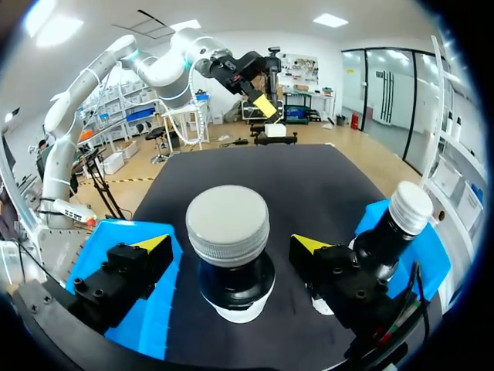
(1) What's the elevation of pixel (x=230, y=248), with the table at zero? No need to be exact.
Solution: It's 19 centimeters up.
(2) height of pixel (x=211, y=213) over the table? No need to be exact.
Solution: Its height is 20 centimeters.
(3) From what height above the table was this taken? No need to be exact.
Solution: The camera is at 25 centimeters.
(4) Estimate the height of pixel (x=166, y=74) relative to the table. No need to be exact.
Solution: Its height is 30 centimeters.
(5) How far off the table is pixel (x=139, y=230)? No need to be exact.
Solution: Its height is 6 centimeters.
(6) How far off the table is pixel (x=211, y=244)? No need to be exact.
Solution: It's 19 centimeters up.
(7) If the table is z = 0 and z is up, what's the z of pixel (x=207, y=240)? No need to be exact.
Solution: Its height is 19 centimeters.
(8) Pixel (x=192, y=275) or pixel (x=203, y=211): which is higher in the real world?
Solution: Pixel (x=203, y=211) is higher.
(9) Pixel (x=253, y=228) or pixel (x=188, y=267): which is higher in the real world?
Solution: Pixel (x=253, y=228) is higher.
